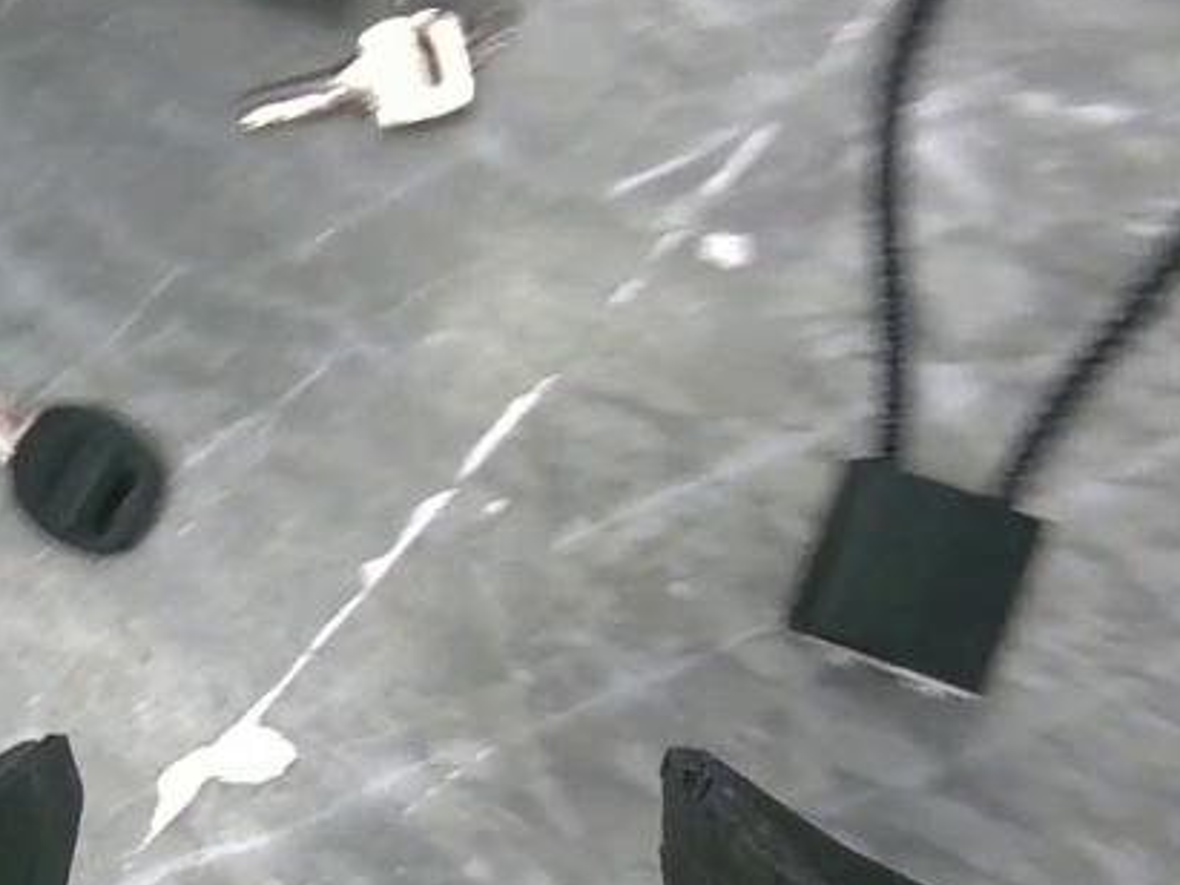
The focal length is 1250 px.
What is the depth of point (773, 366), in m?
0.221
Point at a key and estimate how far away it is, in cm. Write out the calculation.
Location: (406, 79)
Edge pixels: (242, 106), (469, 56)
Apparent span = √((469 - 242)² + (106 - 56)²) = 232 px
True span ≈ 4.3 cm
Distance = focal length · true span / apparent span = 1250 · 4.3 / 232 = 23.2 cm
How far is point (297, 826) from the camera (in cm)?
23.9
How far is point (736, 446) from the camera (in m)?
0.223
